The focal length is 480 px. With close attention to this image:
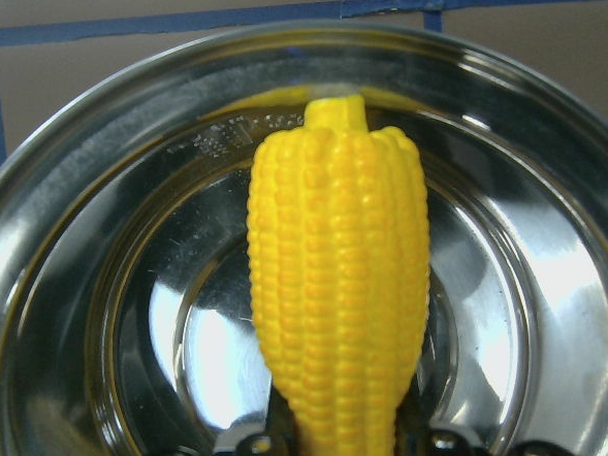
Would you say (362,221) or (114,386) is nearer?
(362,221)

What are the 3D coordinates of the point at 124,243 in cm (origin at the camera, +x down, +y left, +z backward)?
(0.6, 6.8, -18.2)

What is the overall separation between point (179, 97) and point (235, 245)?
0.083m

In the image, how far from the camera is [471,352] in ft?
0.700

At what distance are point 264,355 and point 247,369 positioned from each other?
2.87 inches

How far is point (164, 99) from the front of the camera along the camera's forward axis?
145 mm

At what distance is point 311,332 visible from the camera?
0.452 ft

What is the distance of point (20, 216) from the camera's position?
0.140 meters

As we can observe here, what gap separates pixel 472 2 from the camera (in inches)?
10.14

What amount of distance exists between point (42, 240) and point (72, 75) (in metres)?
0.141

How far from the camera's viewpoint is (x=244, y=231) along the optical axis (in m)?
0.212

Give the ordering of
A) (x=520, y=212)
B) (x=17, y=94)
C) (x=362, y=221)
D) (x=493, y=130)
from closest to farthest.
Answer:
(x=362, y=221) < (x=493, y=130) < (x=520, y=212) < (x=17, y=94)

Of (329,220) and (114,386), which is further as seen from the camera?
(114,386)

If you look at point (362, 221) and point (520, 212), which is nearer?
point (362, 221)

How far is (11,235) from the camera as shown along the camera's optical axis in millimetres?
140

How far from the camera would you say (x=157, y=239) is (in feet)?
0.642

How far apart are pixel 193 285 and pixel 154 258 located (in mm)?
23

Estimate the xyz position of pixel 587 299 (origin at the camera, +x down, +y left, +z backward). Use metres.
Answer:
(0.027, -0.106, -0.179)

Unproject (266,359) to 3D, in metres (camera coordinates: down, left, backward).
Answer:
(0.041, 0.012, -0.149)

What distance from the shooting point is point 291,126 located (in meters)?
0.165

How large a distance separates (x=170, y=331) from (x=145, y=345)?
0.039 feet

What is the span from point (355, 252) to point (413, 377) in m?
0.050

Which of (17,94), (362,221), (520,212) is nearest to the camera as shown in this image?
(362,221)
